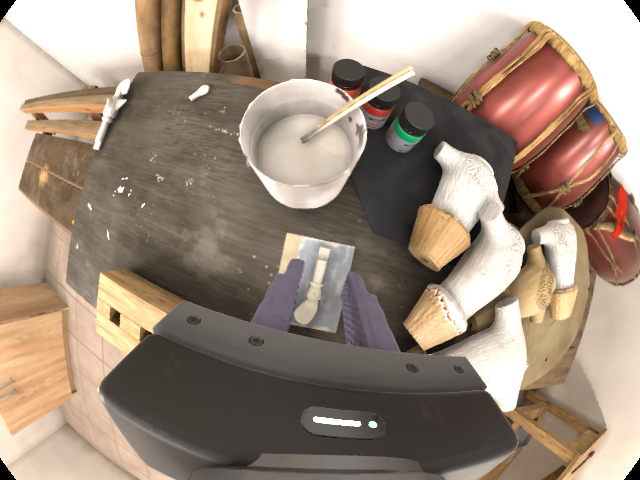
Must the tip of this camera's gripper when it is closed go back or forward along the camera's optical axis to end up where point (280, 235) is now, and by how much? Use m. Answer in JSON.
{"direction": "forward", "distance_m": 0.058}

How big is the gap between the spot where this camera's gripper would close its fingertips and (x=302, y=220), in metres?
0.082

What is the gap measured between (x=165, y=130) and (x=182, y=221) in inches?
5.20

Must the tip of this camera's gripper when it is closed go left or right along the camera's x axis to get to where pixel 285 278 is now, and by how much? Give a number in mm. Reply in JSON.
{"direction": "left", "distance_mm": 23}

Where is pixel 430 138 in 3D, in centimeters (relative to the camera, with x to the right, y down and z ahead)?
(13.9, -12.7, 25.1)

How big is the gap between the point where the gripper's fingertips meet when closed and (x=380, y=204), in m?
0.112

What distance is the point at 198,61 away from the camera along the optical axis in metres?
0.373

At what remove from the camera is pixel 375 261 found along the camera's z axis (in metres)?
0.245

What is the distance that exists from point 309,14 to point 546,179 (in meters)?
0.690

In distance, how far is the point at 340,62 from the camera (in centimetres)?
18.7

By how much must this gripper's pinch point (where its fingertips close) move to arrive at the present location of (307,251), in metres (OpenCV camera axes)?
(-0.015, -0.019, 0.058)

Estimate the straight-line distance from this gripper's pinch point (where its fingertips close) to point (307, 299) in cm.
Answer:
5.8

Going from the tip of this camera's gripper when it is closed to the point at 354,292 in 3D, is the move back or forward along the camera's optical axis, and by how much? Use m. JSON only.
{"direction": "back", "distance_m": 0.040}

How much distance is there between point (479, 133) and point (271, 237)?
0.319 meters

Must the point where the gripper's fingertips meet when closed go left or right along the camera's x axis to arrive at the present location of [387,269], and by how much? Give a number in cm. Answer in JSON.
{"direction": "right", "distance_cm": 7.1}

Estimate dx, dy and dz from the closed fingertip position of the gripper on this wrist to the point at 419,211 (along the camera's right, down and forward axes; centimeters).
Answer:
(9.8, -6.0, 3.6)

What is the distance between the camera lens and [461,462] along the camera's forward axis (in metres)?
0.029

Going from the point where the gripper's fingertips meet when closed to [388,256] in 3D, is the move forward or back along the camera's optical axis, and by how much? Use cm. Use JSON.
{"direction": "forward", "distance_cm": 6.3}

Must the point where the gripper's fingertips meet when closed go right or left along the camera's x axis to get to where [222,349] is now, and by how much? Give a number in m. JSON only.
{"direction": "left", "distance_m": 0.029}

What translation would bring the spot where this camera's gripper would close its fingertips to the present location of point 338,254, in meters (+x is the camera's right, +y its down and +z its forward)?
(0.017, -0.016, 0.060)
